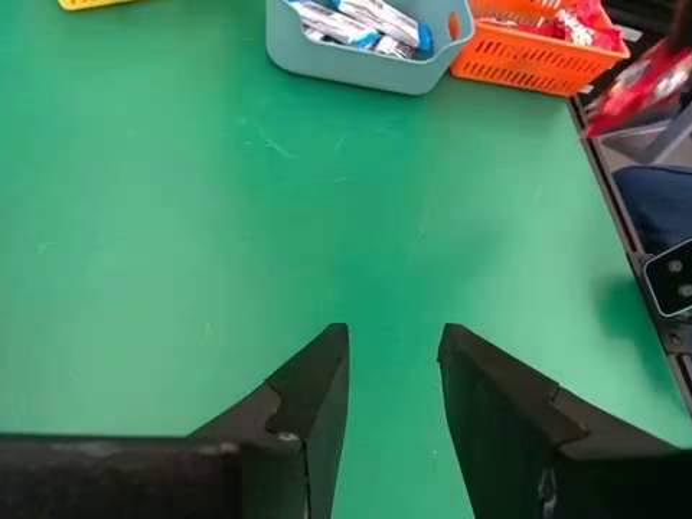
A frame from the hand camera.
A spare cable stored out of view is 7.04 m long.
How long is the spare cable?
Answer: The spare cable is 7.04 m long.
Please compute the straight-line distance between the blue tray @ (x=304, y=54) and the spot at pixel (x=513, y=218). No need to be exact.
Answer: 19cm.
closer one? the spot at pixel (x=675, y=371) / the spot at pixel (x=343, y=317)
Answer: The spot at pixel (x=343, y=317).
Compared with the spot at pixel (x=581, y=160), is the blue tray @ (x=304, y=54) farther from the camera?
Answer: No.
am i right that the spot at pixel (x=513, y=218) is further from camera than the spot at pixel (x=91, y=206)
Answer: Yes.
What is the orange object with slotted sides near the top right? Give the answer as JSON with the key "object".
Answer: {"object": "basket"}
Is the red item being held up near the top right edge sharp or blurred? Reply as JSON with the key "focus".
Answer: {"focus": "blurred"}
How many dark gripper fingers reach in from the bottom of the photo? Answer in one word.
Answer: Two
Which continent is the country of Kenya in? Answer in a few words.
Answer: In Africa
